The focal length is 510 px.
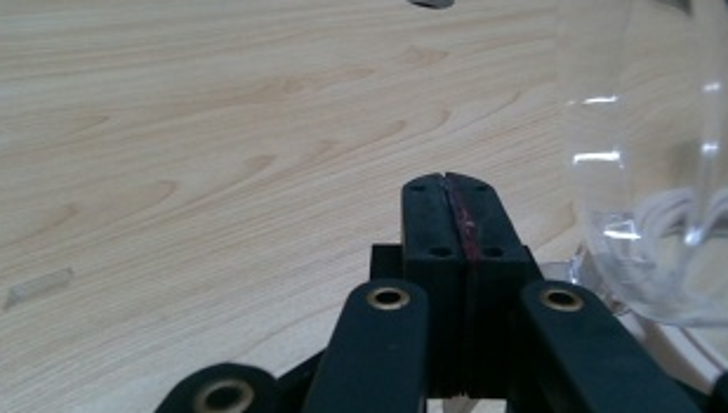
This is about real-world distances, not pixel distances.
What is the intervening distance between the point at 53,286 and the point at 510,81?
0.296 metres

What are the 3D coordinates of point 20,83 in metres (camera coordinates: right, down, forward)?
(-0.190, -0.068, 0.290)

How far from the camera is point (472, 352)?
8.2 centimetres

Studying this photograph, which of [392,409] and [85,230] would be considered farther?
[85,230]

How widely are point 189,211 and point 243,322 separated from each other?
65mm

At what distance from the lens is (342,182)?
0.264 metres

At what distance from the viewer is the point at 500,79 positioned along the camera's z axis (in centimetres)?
35.7

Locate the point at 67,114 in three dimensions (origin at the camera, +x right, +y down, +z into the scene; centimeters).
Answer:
(-15.7, -4.9, 27.7)

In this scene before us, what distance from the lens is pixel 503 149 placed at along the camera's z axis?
0.300 metres

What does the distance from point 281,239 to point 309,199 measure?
1.12 inches

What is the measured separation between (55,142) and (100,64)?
0.072 metres

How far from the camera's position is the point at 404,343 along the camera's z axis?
6.3cm

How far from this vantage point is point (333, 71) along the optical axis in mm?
337

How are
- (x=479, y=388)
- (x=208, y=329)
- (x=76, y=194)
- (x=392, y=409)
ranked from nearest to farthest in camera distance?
(x=392, y=409) → (x=479, y=388) → (x=208, y=329) → (x=76, y=194)

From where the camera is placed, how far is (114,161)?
25.7 cm

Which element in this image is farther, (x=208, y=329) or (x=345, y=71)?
(x=345, y=71)

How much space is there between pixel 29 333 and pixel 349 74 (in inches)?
8.93

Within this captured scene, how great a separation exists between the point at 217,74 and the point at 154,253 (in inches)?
5.54

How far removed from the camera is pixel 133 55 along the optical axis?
32.3cm

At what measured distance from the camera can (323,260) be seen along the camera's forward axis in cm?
22.9

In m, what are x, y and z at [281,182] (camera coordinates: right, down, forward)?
(-0.041, -0.012, 0.259)

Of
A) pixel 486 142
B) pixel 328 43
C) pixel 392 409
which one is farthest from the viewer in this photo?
pixel 328 43

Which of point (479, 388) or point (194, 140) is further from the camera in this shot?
point (194, 140)
